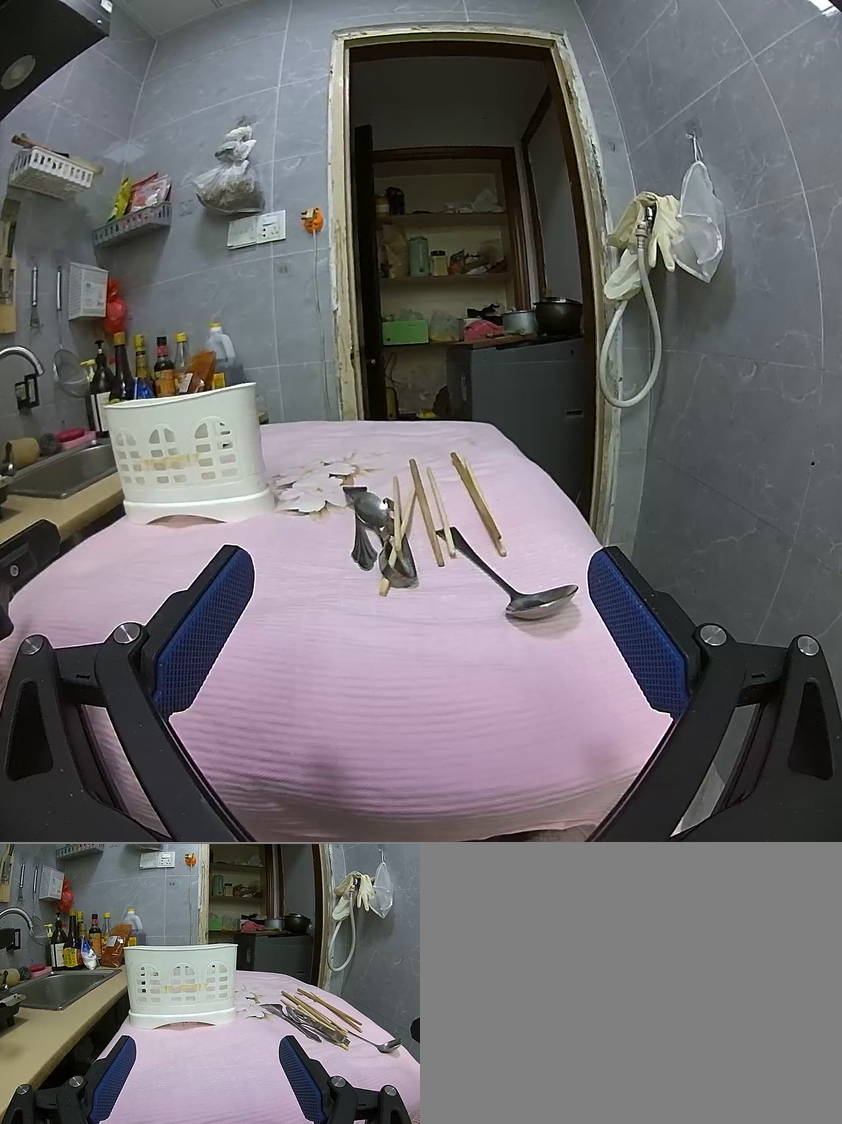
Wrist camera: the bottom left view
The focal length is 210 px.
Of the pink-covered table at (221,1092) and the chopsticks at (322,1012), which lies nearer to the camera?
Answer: The pink-covered table.
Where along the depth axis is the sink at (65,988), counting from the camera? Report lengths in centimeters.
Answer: The depth is 71.4 cm.
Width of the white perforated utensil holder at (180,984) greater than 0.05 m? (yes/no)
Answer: yes
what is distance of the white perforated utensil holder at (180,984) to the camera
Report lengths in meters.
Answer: Close to 0.314 m.
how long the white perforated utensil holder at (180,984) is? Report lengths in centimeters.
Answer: I'd say 17.5 cm.
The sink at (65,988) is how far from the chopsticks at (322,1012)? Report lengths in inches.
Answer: Around 34.8 in, point to point.
